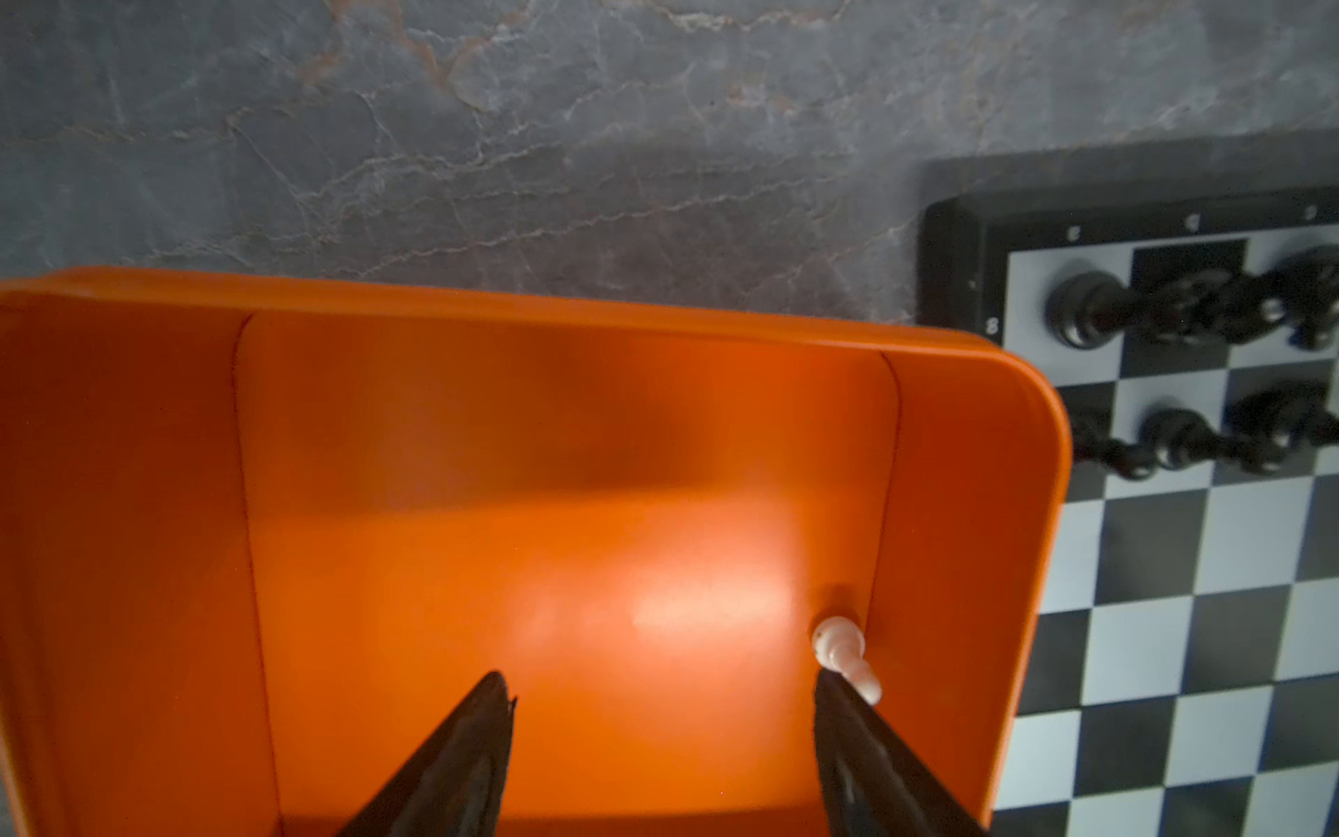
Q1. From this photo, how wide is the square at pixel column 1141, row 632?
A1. 0.032 m

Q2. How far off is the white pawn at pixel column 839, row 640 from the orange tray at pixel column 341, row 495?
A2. 0.146 m

